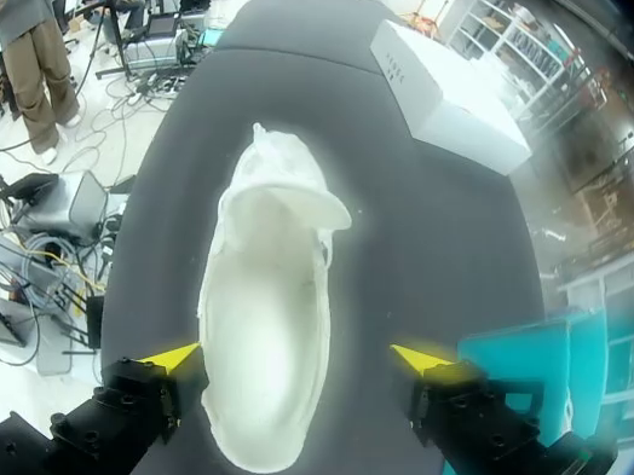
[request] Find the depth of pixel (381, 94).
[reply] 16.9 inches
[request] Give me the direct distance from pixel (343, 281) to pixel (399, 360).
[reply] 6.6 inches
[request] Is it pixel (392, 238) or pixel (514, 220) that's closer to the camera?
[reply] pixel (392, 238)
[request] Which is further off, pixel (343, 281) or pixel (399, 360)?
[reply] pixel (343, 281)
